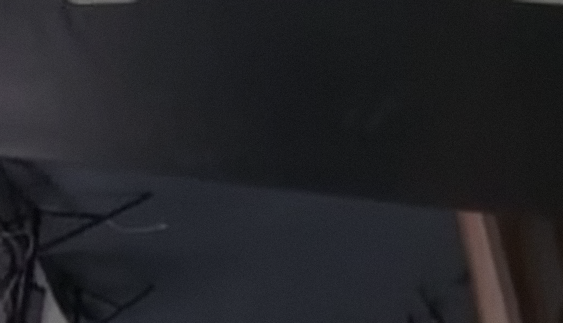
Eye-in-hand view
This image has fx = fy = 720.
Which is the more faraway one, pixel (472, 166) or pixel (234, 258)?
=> pixel (234, 258)
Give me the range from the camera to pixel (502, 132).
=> about 46.7 centimeters
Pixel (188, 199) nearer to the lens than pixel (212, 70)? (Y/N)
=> N
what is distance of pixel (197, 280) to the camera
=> about 327.6 centimeters
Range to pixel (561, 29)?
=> about 37.7 centimeters
